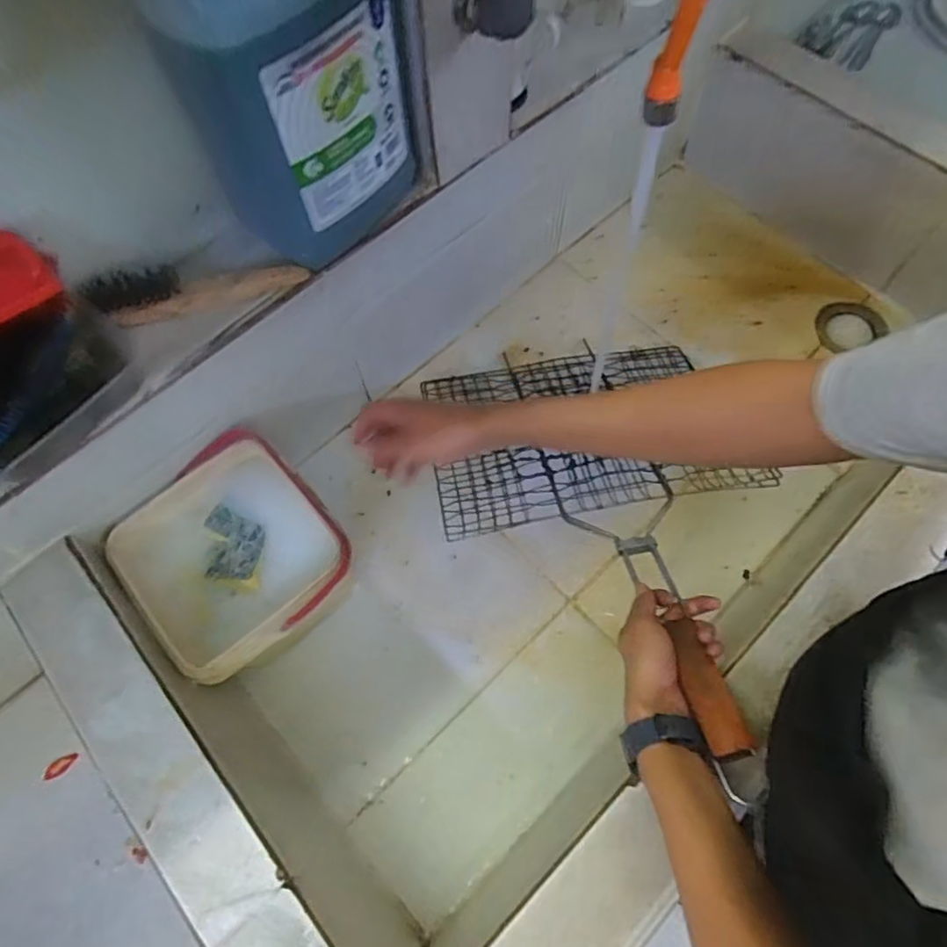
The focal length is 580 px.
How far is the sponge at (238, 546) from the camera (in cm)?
67.4
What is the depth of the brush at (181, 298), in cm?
55.6
